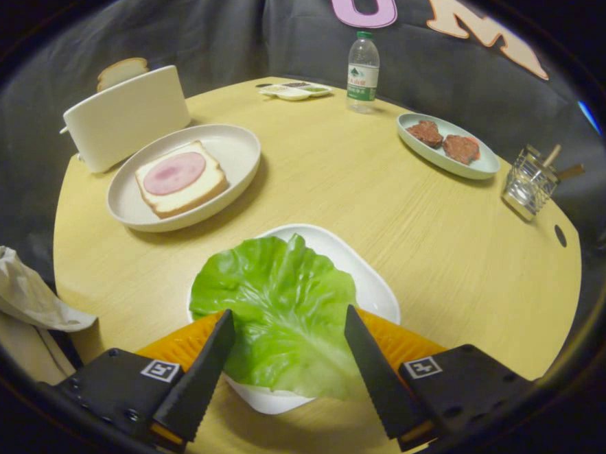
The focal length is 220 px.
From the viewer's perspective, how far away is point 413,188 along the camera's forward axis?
260 mm

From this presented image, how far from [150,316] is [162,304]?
19 mm

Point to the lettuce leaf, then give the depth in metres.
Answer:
(278, 310), 0.141 metres

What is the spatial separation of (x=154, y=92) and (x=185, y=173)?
21.7 cm

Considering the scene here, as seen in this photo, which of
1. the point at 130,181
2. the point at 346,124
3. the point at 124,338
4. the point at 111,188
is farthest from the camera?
the point at 346,124

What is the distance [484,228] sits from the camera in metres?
0.216

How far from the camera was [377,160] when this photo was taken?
29.9cm

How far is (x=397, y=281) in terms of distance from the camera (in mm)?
184

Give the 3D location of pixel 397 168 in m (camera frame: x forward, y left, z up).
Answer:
(0.287, -0.133, 0.095)

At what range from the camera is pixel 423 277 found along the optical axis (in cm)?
18.4

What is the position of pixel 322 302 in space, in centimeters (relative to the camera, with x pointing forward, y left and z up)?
(14.6, -1.3, -5.9)

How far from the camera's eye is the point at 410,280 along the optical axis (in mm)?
183

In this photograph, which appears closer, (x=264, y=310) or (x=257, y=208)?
(x=264, y=310)

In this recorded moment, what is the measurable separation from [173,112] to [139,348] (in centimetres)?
41.1

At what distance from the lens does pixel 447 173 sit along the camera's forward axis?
282 mm

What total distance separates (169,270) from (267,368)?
0.447ft

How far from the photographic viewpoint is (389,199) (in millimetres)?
248

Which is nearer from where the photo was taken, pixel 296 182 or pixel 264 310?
pixel 264 310
